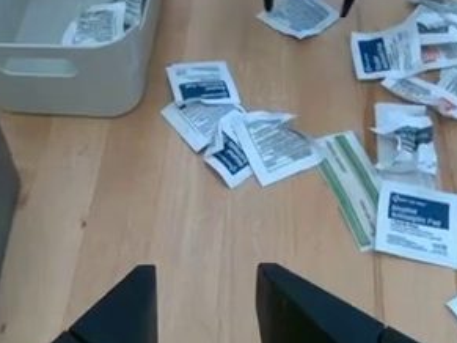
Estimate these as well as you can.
### For someone facing the lens head-on, which arm, right or left, would have to reach across their body to touch the green-striped packet seen at [347, 170]?
right

### If we cropped this photo down to only its left half, would the green-striped packet seen at [347, 170] still be in it?
no

